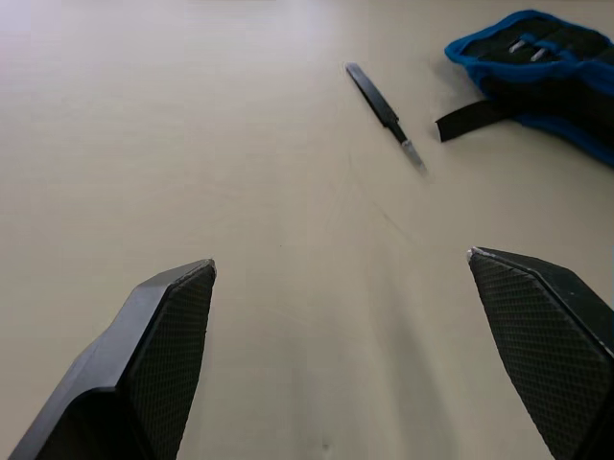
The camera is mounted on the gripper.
| the spot at 350,171 compared to the spot at 581,353, nearer | the spot at 581,353 |
| Distance (the spot at 458,424, the loose tweezers @ 384,114) | 18 centimeters |
| depth reading for the loose tweezers @ 384,114 | 24 centimeters |
| the spot at 431,74 camera distance | 28 centimeters |
| dist the spot at 547,82 to the spot at 581,353 | 21 centimeters |
| range the spot at 524,363 to the spot at 350,171 | 15 centimeters |
| the spot at 498,86 range from camera | 23 centimeters |
| camera depth of the spot at 458,424 | 13 centimeters |
